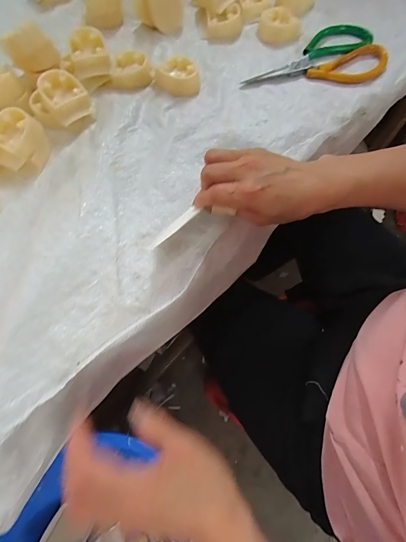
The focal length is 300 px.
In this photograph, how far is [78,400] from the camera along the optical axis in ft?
0.973

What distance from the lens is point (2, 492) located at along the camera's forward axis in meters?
0.257

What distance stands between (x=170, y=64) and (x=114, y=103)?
0.309ft

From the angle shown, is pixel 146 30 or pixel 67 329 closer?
pixel 67 329

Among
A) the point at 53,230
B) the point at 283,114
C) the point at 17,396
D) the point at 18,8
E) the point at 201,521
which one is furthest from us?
the point at 18,8

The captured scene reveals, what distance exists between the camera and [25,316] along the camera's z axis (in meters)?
0.281

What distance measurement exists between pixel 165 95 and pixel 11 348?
0.338 m

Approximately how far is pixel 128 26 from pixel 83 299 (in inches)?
16.63

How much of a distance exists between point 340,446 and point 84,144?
0.410 meters

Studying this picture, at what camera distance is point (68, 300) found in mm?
290

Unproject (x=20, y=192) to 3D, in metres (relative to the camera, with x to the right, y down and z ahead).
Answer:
(-0.206, -0.088, 0.343)

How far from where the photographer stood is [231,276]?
1.215 feet

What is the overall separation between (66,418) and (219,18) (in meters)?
0.534

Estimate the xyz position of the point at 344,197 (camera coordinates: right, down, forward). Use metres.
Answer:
(0.129, -0.067, 0.273)

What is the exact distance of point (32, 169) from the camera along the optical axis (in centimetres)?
34.6

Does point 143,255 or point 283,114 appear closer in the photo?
point 143,255

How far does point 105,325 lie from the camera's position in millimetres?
288

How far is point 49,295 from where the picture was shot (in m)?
0.288

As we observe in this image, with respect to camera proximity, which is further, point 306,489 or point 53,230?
point 306,489

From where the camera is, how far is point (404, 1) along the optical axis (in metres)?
0.423

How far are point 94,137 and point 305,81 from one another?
279mm

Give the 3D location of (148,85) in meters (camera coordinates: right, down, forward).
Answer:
(-0.073, -0.247, 0.398)

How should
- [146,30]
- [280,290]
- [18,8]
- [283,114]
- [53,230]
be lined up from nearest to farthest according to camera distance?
[53,230] < [283,114] < [146,30] < [18,8] < [280,290]
